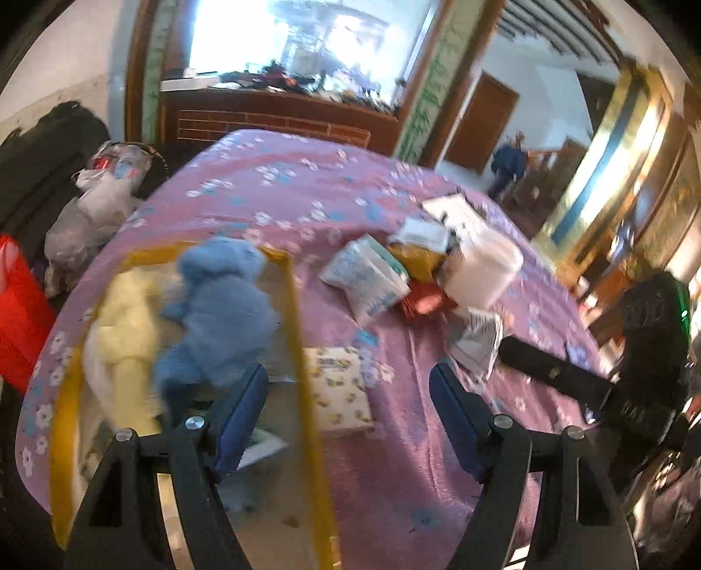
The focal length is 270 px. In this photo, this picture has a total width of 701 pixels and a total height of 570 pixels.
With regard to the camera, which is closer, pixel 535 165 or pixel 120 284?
pixel 120 284

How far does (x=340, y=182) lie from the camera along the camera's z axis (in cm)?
51.6

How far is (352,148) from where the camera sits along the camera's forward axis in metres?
0.677

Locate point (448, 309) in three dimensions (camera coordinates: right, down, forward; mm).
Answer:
(123, 17, 318)

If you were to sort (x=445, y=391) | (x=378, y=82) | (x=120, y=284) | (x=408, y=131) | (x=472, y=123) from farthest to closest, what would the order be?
(x=472, y=123)
(x=408, y=131)
(x=378, y=82)
(x=120, y=284)
(x=445, y=391)

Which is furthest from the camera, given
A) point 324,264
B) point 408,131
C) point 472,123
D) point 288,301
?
point 472,123

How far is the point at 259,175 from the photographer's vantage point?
456 mm

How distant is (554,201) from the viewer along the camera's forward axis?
2.501 meters

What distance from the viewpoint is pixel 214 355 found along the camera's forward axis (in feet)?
0.472

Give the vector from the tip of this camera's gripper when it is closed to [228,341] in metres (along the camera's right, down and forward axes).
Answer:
(-0.074, -0.006, 0.021)

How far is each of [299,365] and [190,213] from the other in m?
0.285

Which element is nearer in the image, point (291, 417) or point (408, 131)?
point (291, 417)

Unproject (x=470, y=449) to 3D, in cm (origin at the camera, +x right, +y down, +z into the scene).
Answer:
(3.8, 4.9, 6.9)

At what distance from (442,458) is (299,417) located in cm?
13.5

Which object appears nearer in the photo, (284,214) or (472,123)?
(284,214)

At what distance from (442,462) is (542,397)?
19.2 cm

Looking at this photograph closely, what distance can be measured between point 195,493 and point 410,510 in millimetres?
186

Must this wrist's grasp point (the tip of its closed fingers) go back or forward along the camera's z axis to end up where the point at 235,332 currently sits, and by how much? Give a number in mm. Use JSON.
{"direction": "forward", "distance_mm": 26}

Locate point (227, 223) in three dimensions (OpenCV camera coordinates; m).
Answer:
(-0.160, -0.094, 0.321)

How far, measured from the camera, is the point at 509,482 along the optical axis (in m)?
0.046

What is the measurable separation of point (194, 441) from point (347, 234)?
33.7 centimetres

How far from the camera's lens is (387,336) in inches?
11.06

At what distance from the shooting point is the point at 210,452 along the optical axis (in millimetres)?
61

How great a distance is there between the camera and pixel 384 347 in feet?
0.885

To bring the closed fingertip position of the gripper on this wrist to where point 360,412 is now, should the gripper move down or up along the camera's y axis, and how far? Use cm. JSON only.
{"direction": "down", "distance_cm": 5.6}

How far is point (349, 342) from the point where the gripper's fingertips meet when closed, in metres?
0.133

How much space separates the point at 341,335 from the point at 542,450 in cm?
21.9
